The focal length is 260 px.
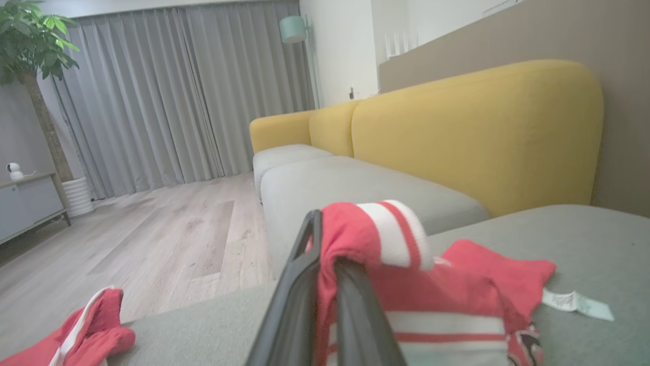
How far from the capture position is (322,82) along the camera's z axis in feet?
10.322

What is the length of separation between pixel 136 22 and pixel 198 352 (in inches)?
157.61

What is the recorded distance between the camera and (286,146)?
8.216 feet

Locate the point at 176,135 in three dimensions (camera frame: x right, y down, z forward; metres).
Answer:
(-1.896, -0.606, 3.346)

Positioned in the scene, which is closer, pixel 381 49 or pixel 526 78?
pixel 526 78

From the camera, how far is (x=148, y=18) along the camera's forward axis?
3.044 meters

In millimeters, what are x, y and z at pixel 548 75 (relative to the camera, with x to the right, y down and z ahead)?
(531, -256, 619)

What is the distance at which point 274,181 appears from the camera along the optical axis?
4.038 ft

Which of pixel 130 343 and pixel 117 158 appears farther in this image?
pixel 117 158

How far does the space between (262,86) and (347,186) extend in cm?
307.3

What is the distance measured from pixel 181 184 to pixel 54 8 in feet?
7.626

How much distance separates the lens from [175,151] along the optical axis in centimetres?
339.2

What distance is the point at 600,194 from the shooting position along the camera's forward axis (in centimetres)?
71.4

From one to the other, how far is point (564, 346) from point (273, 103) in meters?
3.702

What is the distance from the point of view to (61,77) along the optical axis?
229.4 centimetres

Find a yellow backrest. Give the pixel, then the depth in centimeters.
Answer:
[462,126], 80.0 centimeters

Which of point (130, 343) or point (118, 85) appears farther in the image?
point (118, 85)

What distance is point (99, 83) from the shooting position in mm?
3029
